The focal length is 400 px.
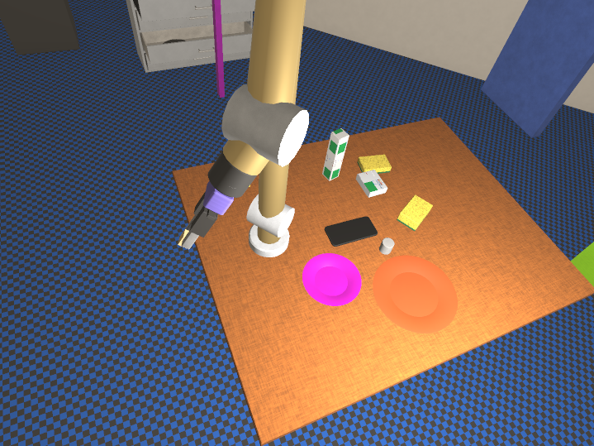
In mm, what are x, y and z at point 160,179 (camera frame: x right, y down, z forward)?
(-757, -239, 2277)

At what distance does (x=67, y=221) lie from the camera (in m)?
2.05

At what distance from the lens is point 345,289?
1.12 metres

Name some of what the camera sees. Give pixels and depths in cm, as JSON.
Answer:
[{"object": "plate", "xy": [415, 294], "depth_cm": 113.1}, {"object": "cylinder", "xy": [387, 246], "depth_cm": 117.9}, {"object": "sponge", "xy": [414, 213], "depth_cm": 126.9}]

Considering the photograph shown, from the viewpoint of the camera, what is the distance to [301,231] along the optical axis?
1.23 m

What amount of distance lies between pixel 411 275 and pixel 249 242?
0.48m

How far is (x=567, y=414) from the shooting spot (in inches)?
67.46

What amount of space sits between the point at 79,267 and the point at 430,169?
1.60m

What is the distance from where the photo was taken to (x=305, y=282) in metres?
1.10

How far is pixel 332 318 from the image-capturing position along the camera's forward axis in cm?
106.6

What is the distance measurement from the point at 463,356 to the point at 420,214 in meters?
0.93

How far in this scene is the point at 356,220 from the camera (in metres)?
1.26

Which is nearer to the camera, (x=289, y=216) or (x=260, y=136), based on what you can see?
(x=260, y=136)

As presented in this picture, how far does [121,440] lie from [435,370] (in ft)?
4.25

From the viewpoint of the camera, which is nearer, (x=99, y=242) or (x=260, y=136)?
(x=260, y=136)

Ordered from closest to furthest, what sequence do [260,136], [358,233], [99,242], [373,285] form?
[260,136], [373,285], [358,233], [99,242]

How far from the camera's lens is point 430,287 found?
114.9cm

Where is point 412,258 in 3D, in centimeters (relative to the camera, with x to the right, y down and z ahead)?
(34.4, 10.6, 119.2)
